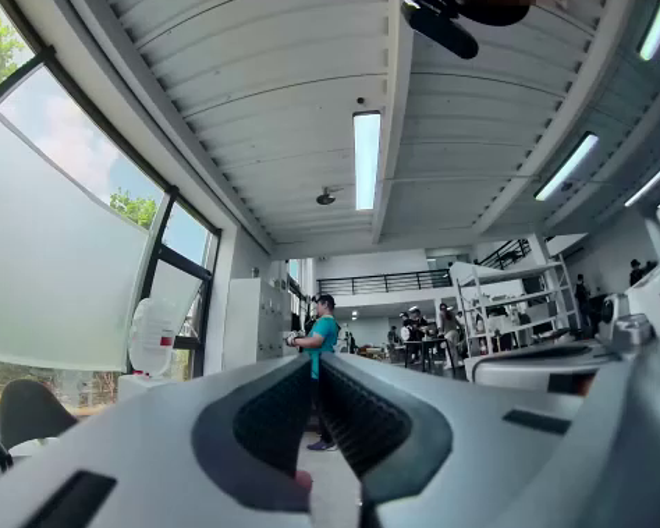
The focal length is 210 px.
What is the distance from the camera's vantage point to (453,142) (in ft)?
5.869

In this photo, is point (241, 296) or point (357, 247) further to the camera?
point (357, 247)

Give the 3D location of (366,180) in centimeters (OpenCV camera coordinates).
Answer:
(34.9, -76.4, 183.4)

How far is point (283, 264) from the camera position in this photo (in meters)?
4.471

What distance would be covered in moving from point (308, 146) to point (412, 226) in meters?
2.255

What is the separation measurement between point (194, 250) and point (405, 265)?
4.146 metres

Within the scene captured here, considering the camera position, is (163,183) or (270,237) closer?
(163,183)

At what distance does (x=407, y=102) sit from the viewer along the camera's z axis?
4.640 feet

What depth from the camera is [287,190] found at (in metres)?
2.407

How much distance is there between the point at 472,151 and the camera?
6.126 feet

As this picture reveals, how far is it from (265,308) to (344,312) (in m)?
2.733

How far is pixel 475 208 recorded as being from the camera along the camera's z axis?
9.394 feet

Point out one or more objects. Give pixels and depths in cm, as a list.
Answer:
- teal shirt (316,337): 204.8 cm

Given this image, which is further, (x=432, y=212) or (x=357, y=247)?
(x=357, y=247)

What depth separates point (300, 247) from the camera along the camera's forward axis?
3651mm

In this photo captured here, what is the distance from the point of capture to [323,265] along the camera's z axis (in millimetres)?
4872

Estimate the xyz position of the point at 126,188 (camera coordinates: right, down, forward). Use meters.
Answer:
(-1.697, -0.607, 1.220)

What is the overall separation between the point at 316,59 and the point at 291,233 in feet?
8.491
